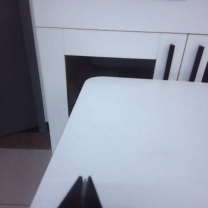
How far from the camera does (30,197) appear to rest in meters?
1.089

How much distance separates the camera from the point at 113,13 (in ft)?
1.626

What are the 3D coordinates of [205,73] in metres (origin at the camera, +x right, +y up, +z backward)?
(0.290, 0.087, -0.564)

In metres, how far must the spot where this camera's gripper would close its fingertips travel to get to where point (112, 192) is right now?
0.150

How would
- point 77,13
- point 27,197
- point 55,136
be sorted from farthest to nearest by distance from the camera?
point 27,197 → point 55,136 → point 77,13

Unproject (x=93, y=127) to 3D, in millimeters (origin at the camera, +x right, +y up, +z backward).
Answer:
(-17, -41, -334)

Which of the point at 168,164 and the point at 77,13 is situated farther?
the point at 77,13

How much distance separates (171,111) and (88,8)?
323mm

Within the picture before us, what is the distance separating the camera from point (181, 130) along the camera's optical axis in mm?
339

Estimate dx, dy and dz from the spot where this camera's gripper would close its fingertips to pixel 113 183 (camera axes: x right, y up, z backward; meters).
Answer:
(0.021, -0.058, -0.145)

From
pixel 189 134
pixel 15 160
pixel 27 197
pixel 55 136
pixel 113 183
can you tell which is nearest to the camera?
pixel 113 183

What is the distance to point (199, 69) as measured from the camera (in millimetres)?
560

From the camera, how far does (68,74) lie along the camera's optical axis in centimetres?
58.4

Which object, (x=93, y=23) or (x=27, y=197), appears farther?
(x=27, y=197)

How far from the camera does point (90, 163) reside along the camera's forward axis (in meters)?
0.266

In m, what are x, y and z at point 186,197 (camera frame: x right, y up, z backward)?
(0.095, -0.108, -0.227)

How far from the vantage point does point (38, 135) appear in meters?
1.538

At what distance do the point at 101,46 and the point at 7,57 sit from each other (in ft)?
2.982

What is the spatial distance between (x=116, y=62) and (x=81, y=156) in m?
0.350

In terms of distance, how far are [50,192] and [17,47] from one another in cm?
118.7

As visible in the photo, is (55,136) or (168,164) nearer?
(168,164)

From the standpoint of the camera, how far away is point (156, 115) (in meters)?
0.375

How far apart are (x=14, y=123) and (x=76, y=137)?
1319mm

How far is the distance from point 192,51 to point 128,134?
34.8cm

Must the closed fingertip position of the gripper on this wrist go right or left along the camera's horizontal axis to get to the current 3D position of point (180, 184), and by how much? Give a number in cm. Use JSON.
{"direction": "right", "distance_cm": 10.3}

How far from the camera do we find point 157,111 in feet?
1.279

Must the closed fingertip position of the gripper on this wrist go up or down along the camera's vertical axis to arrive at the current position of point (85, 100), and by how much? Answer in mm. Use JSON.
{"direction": "up", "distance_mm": 46}
